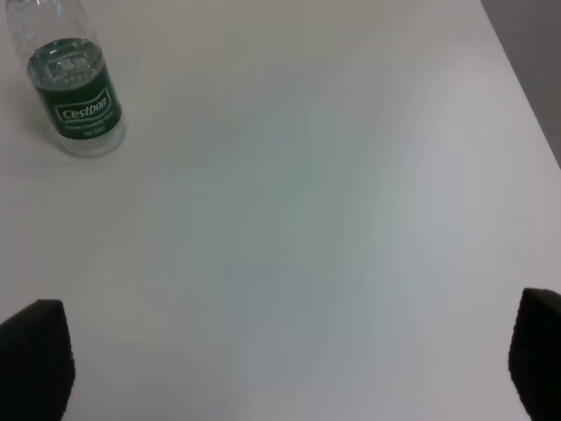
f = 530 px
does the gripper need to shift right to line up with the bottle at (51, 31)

No.

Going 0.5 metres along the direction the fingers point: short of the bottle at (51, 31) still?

No.

